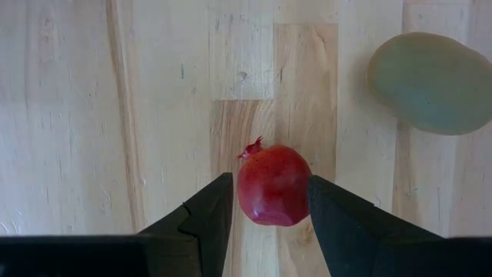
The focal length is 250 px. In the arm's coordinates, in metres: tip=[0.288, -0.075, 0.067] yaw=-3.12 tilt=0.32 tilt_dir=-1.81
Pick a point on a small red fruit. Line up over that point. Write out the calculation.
Small red fruit: at (273, 185)
Going straight down, the gripper lands at: (264, 175)
Offset right in the picture ≈ 0.004 m
Offset up in the picture ≈ -0.005 m
Picture right, in the arm's axes = (cos(yaw), sin(yaw)) = (cos(-3.12), sin(-3.12)) = (-1.000, -0.022)
Picture up, in the arm's axes = (-sin(yaw), cos(yaw)) = (0.022, -1.000)
Move = offset right × picture right + offset up × picture up = 0.004 × (-1.000, -0.022) + (-0.005) × (0.022, -1.000) = (-0.004, 0.005) m
Goal = tip + move = (0.288, -0.075) + (-0.004, 0.005) = (0.284, -0.070) m
Length of the move = √((-0.004)² + 0.005²) = 0.006 m
Lined up to begin with (within 0.02 m)? 0.006 < 0.02, so yes
